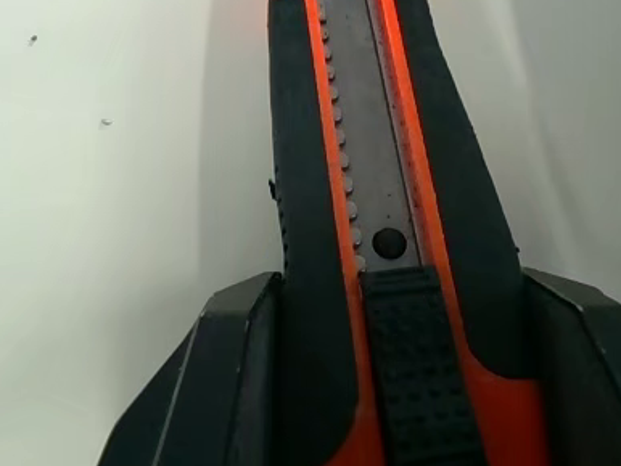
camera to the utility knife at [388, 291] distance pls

8.7 centimetres.

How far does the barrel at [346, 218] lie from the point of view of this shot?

No barrel in this image.

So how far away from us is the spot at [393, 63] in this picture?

10.6 centimetres.

